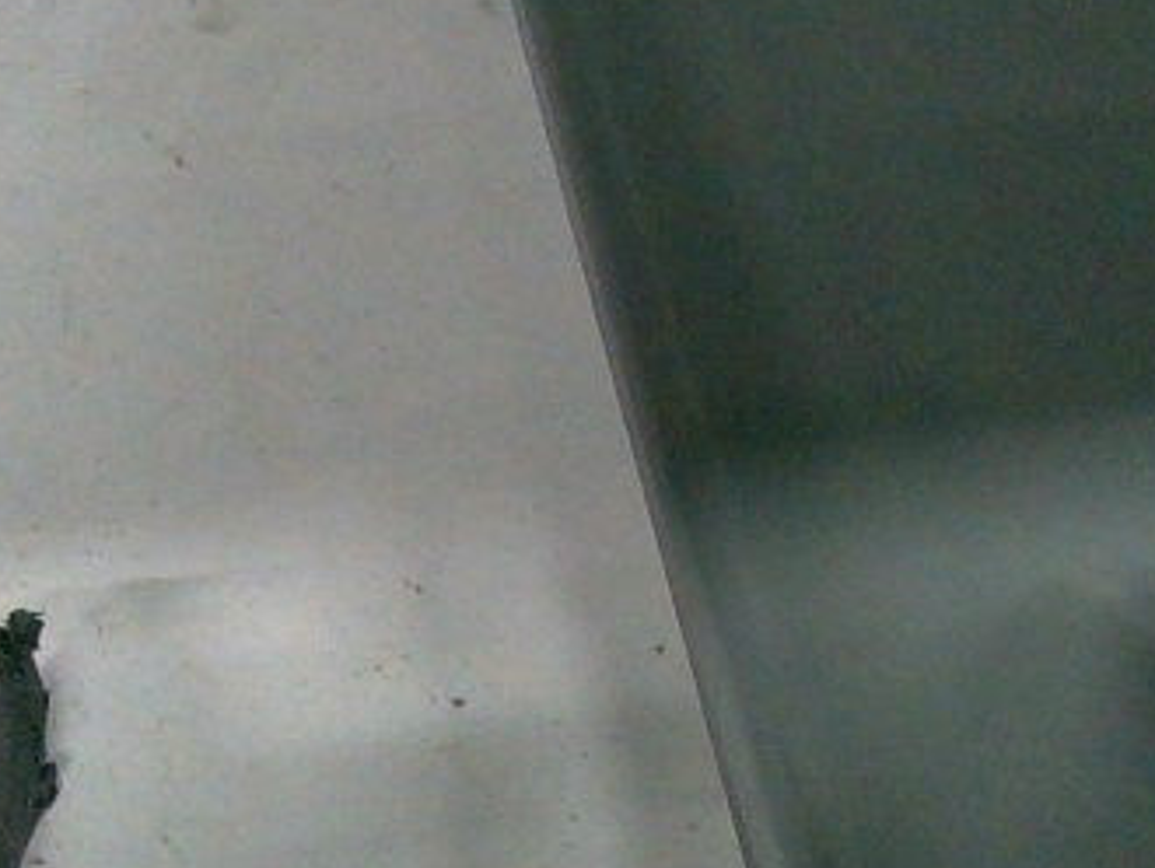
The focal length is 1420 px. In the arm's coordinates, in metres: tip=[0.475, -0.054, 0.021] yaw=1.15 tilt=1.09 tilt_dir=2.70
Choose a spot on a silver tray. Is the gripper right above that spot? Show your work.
Silver tray: at (1076, 180)
Where the gripper would land: (579, 703)
Error right in the picture ~ 0.050 m
Error up in the picture ~ 0.049 m
Picture right, in the arm's axes = (cos(yaw), sin(yaw)) = (cos(1.15), sin(1.15)) = (0.408, 0.913)
Picture up, in the arm's axes = (-sin(yaw), cos(yaw)) = (-0.913, 0.408)
Move = error right * picture right + error up * picture up = 0.050 * (0.408, 0.913) + 0.049 * (-0.913, 0.408) = (-0.024, 0.066) m
New position = tip + move = (0.475, -0.054) + (-0.024, 0.066) = (0.451, 0.012) m
Distance to move = sqrt((-0.024)**2 + 0.066**2) = 0.070 m
Lined up (within 0.02 m)? 0.070 >= 0.02, so no
